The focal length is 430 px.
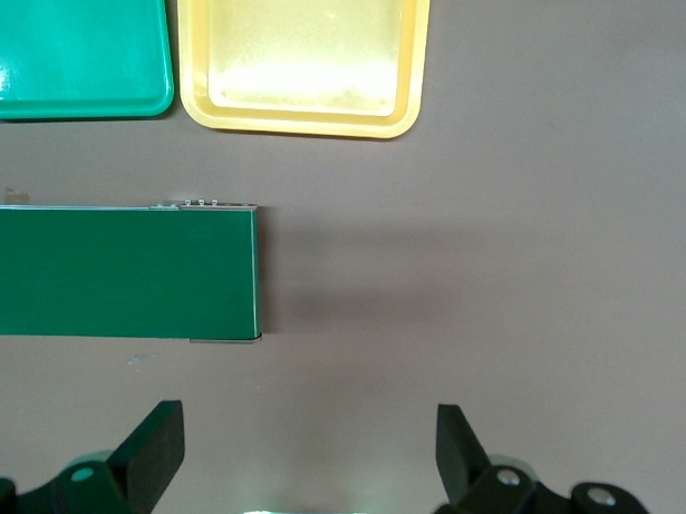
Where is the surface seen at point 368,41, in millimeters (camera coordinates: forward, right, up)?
(485, 29, 243)

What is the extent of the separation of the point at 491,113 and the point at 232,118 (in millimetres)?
299

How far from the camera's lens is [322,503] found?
642mm

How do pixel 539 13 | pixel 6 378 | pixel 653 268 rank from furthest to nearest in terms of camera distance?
pixel 6 378 > pixel 653 268 > pixel 539 13

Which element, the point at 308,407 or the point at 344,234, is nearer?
the point at 344,234

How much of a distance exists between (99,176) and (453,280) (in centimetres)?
45.8

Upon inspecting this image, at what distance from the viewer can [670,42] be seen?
486mm

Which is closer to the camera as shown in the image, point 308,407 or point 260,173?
point 260,173

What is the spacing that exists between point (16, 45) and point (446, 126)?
1.640ft

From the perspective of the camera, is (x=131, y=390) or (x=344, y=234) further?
(x=131, y=390)

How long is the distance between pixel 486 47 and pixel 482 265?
0.258m

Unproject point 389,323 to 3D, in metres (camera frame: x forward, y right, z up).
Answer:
(0.570, 0.062, -0.088)

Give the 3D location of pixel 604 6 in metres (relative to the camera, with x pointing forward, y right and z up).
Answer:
(0.477, 0.291, 0.280)

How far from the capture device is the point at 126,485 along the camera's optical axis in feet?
0.368

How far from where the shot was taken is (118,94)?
49.7 centimetres

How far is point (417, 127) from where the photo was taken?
509 millimetres

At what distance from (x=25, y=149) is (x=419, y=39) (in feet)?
1.579

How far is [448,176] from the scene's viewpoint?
0.523 meters

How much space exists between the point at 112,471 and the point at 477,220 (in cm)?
49.3

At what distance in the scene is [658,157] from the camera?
20.38 inches

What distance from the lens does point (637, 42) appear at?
48.6cm

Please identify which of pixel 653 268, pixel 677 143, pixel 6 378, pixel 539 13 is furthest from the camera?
pixel 6 378

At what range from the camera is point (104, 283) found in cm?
48.4
